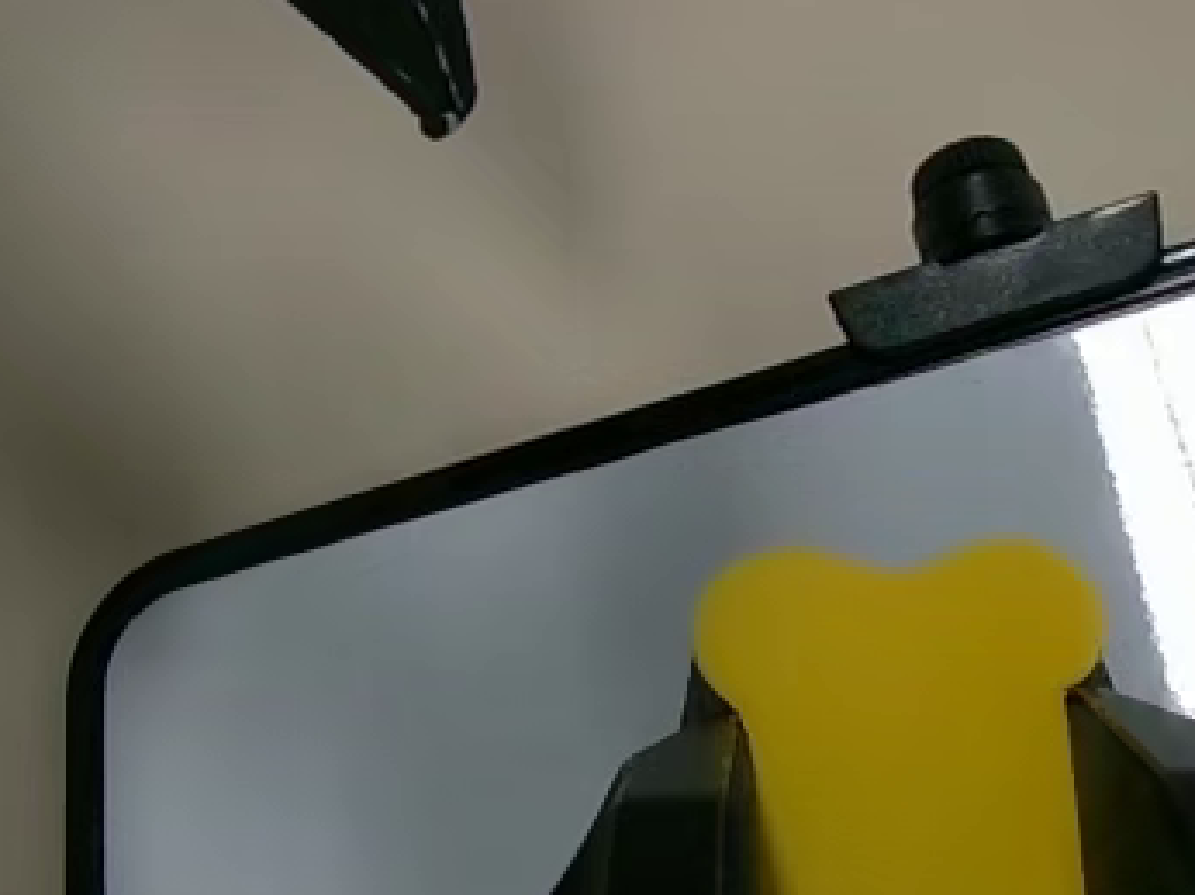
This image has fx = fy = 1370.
Query: The small black knob located at <979, 202>: how wide? Report lengths in mm.
Result: 13 millimetres
Query: What depth does the camera see the small black knob located at <979, 202> at? Report lengths in mm.
Result: 138 millimetres
